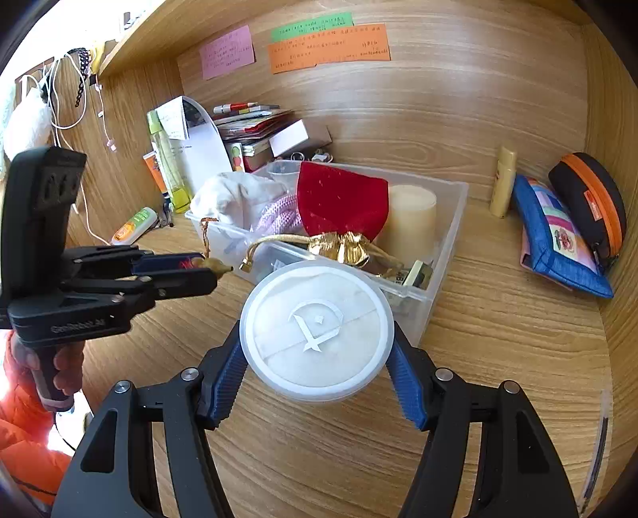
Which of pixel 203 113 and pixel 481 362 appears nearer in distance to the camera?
pixel 481 362

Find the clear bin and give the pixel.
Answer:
(447,223)

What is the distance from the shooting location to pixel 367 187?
196 millimetres

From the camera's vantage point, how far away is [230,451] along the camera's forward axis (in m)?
0.126

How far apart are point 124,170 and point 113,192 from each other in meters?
0.050

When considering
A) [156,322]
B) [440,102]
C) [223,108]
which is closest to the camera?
[156,322]

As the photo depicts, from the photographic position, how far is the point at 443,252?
13.4 cm

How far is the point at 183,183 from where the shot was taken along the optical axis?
426 millimetres

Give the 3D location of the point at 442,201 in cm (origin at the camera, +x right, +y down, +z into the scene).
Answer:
(13.0, -6.5, 22.3)

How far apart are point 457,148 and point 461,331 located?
272 millimetres

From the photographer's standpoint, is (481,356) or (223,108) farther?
(223,108)

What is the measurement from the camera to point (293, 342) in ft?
0.303

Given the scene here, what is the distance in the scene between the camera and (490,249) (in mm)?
237

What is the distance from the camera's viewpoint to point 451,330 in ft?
0.575

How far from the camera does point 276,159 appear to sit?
1.185ft

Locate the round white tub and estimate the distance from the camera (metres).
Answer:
[317,327], 0.096 metres

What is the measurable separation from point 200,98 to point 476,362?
655 millimetres

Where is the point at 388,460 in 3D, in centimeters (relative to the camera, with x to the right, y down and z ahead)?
(4.5, 12.1, 11.2)

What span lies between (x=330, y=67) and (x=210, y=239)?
31.6 cm
